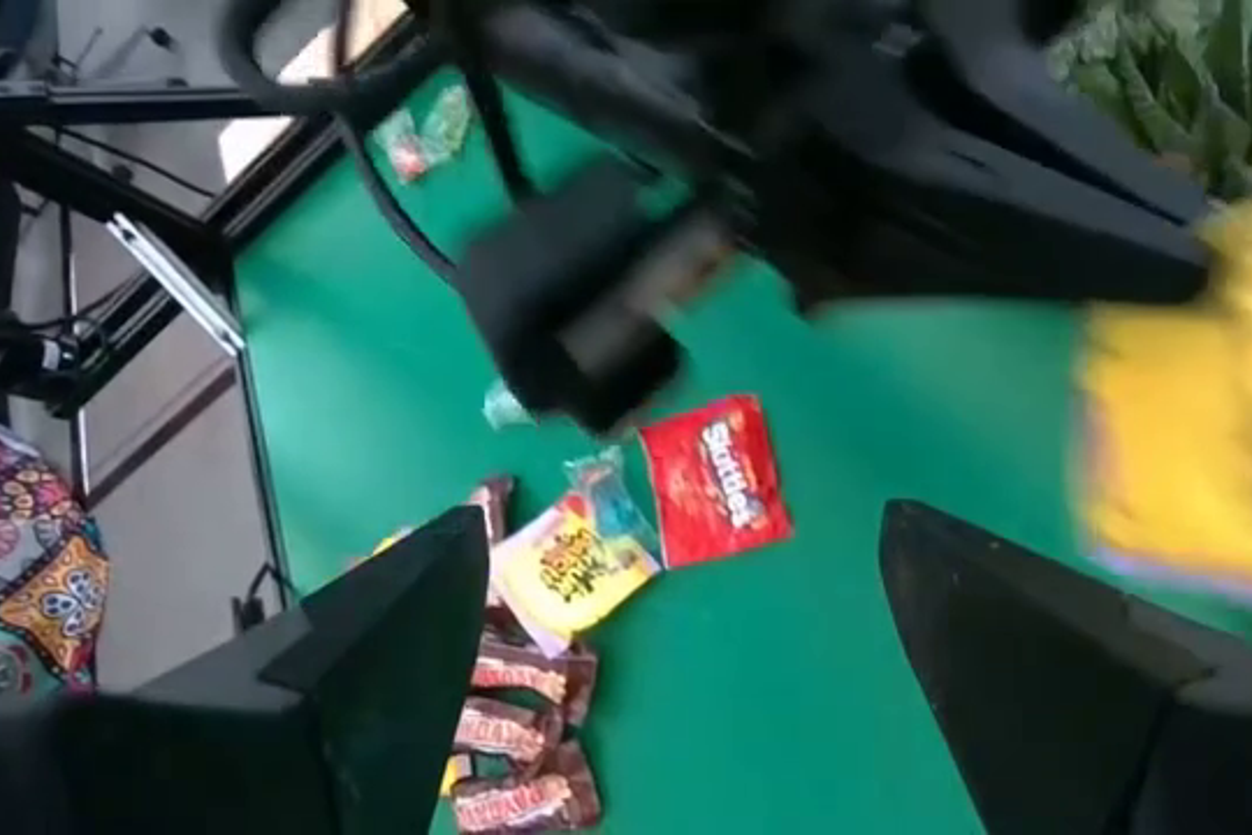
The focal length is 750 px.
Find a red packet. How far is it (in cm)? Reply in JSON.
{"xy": [715, 472], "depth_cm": 41.6}
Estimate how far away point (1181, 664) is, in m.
0.061
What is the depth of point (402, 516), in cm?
52.9
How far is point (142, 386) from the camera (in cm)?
236.5
